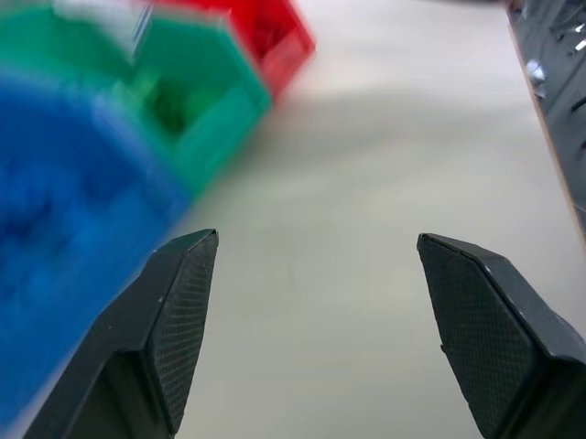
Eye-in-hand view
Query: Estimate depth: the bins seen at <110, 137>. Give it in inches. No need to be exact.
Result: 7
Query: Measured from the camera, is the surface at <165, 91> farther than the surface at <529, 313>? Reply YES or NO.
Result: YES
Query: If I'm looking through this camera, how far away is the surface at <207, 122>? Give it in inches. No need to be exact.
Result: 9
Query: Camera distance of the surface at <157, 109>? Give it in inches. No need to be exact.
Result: 11
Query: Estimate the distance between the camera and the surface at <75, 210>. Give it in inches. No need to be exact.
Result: 8
